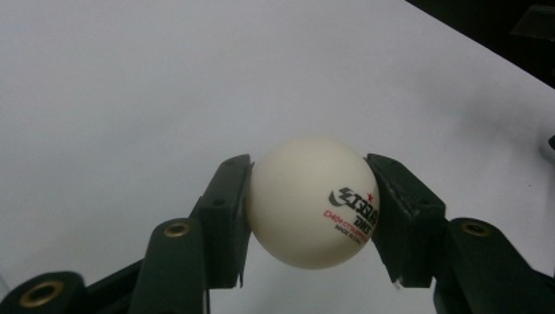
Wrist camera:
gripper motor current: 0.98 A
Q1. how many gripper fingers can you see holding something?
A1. there are two gripper fingers.

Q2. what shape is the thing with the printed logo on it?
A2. it's round, like a sphere.

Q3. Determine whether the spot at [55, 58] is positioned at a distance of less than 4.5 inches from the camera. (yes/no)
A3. No.

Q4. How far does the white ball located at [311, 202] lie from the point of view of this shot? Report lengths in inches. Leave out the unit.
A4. 2.7

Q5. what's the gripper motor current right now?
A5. the gripper motor current is 0.98 A.

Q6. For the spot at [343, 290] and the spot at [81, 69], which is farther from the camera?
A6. spot at [81, 69]

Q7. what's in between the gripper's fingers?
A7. a white ball

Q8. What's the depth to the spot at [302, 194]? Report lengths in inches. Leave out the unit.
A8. 2.7

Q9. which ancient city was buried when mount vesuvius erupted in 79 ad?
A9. pompeii was buried by that eruption.

